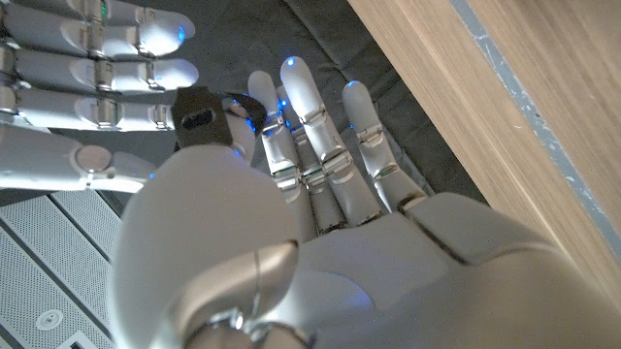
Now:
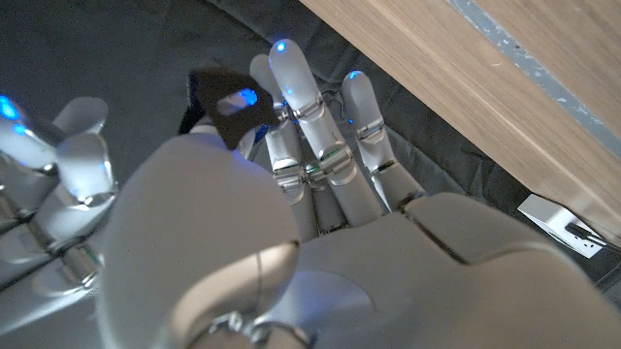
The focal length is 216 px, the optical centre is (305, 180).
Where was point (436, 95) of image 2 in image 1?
[460, 140]
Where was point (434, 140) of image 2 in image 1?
[448, 183]
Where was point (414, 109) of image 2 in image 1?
[437, 148]
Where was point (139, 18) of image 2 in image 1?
out of view
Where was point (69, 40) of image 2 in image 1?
out of view
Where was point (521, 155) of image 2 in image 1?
[528, 225]
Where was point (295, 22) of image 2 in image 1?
[347, 33]
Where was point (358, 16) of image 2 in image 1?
[405, 45]
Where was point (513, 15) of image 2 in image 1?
[538, 85]
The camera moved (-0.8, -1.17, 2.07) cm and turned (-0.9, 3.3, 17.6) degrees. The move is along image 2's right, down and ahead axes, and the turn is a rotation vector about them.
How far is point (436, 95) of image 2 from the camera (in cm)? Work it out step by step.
Same point in image 1: (460, 140)
Lens distortion: small, but non-square pixels can throw off triangulation
Depth ≈ 37.3 cm
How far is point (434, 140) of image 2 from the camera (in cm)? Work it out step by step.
Same point in image 1: (448, 183)
Lens distortion: small
Without the rotation = (448, 183) rotated by (0.9, -3.3, -17.6) degrees = (425, 140)
Shift in x = 425 - 434 = -9 px, too small to triangulate
Depth ≈ 49.5 cm
